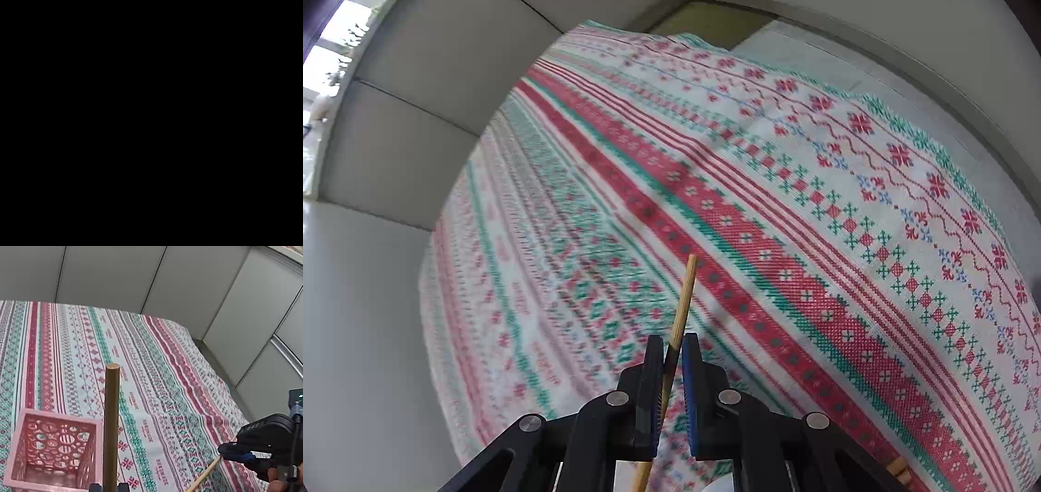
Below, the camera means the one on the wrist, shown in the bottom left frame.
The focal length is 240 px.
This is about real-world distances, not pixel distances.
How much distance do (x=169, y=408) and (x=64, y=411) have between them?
19.2 cm

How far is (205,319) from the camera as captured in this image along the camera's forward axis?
131.0 centimetres

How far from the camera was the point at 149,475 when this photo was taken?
31.1cm

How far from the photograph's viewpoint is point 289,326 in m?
0.873

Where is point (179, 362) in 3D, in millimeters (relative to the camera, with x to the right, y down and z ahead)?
(68, -18, 588)

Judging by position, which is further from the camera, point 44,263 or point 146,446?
point 44,263

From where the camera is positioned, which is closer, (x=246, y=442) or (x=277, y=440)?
(x=277, y=440)

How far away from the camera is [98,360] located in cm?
47.7

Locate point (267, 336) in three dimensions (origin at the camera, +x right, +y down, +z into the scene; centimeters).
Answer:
(50.6, -16.4, 97.8)

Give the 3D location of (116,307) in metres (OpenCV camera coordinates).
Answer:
(-0.156, -0.293, 1.126)

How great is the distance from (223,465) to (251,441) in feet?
0.402

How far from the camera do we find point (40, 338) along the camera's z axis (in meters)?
0.468

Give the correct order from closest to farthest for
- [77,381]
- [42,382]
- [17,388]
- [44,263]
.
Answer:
[17,388]
[42,382]
[77,381]
[44,263]

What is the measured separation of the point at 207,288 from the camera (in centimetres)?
118.3

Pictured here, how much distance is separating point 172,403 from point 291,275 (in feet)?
2.794

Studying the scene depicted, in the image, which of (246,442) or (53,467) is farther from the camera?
(246,442)

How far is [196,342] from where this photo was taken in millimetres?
1399

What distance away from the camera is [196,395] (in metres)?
0.511

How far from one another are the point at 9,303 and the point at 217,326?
1.040m

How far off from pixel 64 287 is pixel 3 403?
802 millimetres

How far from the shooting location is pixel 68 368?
1.389 feet

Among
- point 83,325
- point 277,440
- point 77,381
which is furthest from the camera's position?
point 83,325

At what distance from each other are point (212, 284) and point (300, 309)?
47.6cm
